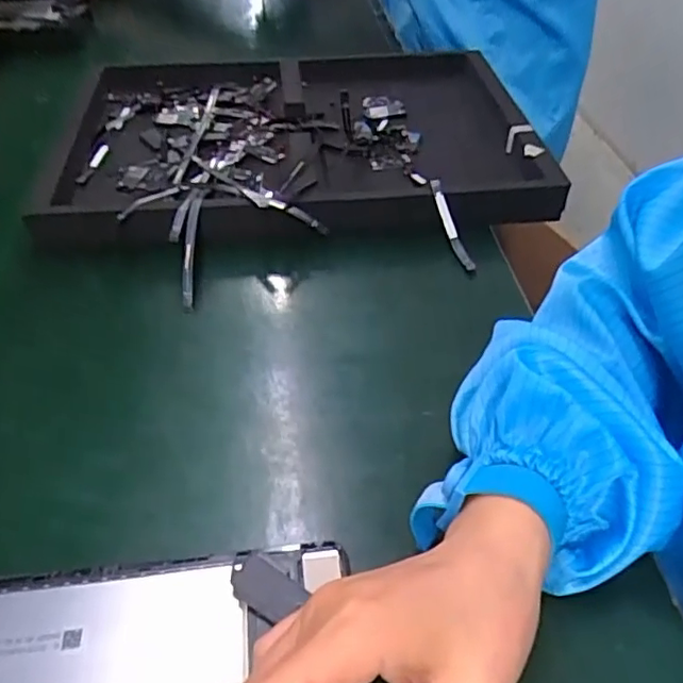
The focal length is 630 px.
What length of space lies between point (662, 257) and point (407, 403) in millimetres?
165

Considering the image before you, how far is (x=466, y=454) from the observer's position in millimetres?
323

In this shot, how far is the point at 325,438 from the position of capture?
37.2 centimetres

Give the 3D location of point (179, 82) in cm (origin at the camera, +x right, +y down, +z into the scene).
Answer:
(-18.1, -28.9, 71.1)

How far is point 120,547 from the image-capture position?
0.33m

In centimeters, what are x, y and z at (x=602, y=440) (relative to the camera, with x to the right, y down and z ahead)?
(11.6, 4.4, 27.6)

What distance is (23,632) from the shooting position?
26.9 centimetres

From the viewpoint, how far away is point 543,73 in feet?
3.00

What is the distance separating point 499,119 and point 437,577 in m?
0.47

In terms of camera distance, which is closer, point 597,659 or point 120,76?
point 597,659

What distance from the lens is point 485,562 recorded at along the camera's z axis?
238 millimetres

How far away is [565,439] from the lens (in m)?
0.28

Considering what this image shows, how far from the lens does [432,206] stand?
50.2 cm

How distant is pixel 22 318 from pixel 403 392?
0.29 metres

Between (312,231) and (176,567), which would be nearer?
(176,567)

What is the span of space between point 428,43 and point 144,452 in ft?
2.79

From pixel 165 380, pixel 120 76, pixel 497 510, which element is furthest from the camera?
pixel 120 76

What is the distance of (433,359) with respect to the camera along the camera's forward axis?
1.383 feet

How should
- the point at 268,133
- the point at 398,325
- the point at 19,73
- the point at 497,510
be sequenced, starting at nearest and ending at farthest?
1. the point at 497,510
2. the point at 398,325
3. the point at 268,133
4. the point at 19,73

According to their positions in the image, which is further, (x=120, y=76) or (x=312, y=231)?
(x=120, y=76)

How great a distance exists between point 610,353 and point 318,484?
6.69 inches

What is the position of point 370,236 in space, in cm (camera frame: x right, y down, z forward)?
(2.3, -8.2, 49.6)

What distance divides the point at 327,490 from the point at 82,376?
0.19m
